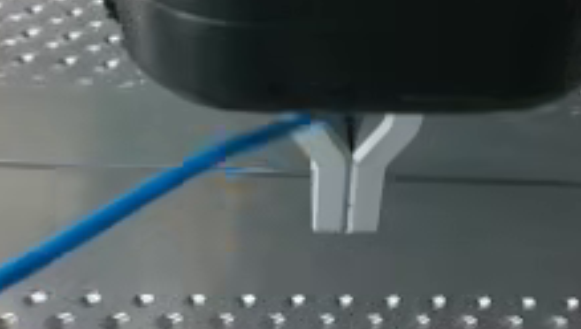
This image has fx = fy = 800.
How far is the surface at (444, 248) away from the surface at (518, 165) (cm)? 7.4 cm
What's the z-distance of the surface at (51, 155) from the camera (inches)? 13.9 in
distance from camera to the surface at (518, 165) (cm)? 40.0 cm
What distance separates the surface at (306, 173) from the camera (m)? 0.371 m
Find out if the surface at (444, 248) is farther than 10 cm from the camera yep
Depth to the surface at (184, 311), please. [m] 0.309 m
